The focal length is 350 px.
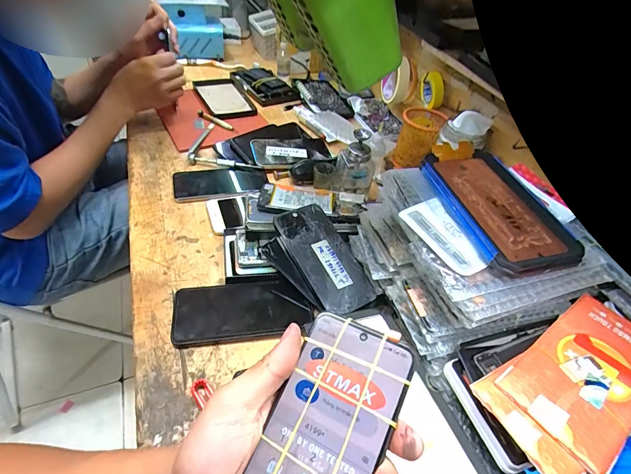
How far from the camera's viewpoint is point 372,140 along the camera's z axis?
597 mm

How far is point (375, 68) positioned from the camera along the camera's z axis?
0.301 m

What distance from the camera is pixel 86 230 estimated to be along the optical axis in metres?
0.629

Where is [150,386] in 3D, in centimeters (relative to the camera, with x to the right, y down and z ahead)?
(-16.6, 15.1, 35.7)

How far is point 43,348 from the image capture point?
1048 mm

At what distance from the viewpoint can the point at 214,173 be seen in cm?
59.5

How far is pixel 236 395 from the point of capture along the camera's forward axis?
0.708 feet

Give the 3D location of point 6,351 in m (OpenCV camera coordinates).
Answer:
(-0.911, 0.337, 1.042)

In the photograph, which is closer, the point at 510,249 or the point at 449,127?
the point at 510,249

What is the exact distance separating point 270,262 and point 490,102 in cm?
42.8

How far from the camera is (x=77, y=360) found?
103.7cm

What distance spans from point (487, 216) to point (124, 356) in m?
1.048

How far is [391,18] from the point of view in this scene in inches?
10.92

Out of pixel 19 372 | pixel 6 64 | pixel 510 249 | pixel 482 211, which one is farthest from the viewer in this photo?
pixel 19 372

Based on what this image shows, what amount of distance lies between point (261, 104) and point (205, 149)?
7.61 inches

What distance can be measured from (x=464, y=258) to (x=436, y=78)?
41.3 centimetres

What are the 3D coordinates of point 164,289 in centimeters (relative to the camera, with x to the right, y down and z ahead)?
(-18.7, 6.5, 43.6)

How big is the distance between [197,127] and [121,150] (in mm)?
253

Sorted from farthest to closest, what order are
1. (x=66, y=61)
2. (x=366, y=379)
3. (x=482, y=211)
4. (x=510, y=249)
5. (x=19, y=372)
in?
(x=19, y=372) → (x=66, y=61) → (x=482, y=211) → (x=510, y=249) → (x=366, y=379)

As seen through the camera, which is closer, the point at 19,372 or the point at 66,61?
the point at 66,61

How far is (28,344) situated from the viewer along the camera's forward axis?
3.440 feet

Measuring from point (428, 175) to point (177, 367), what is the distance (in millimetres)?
341

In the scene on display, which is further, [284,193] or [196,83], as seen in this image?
[196,83]
